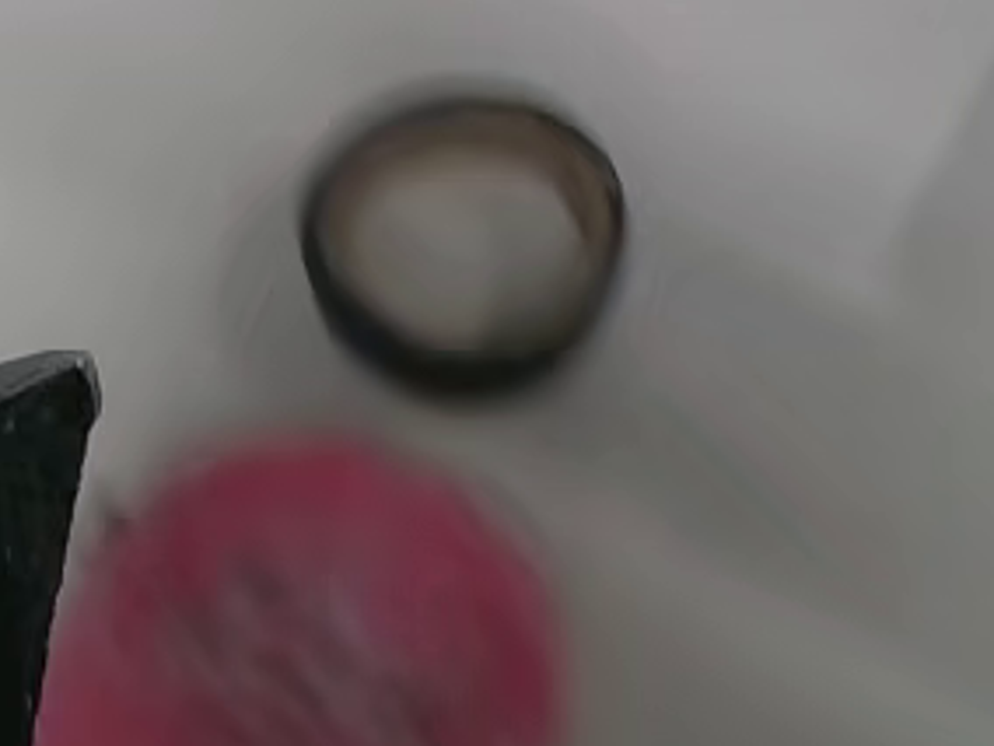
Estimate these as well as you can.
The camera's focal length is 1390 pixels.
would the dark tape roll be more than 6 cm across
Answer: no
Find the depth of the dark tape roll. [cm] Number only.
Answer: 19
